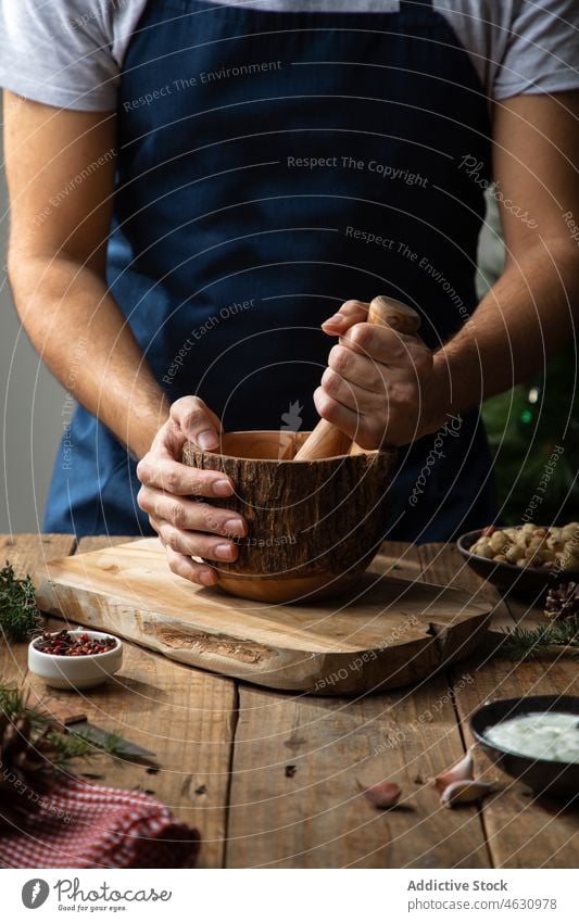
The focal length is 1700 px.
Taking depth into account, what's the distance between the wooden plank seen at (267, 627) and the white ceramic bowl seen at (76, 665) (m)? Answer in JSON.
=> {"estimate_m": 0.16}
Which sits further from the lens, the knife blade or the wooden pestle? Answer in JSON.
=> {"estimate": "wooden pestle"}
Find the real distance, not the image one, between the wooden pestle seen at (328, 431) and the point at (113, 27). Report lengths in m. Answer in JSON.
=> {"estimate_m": 0.51}
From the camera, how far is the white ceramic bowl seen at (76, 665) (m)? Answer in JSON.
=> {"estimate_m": 1.28}
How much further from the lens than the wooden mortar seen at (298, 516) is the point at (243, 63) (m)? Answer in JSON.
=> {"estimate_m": 0.35}
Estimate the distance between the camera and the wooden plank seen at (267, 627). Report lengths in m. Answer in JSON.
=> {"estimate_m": 1.35}
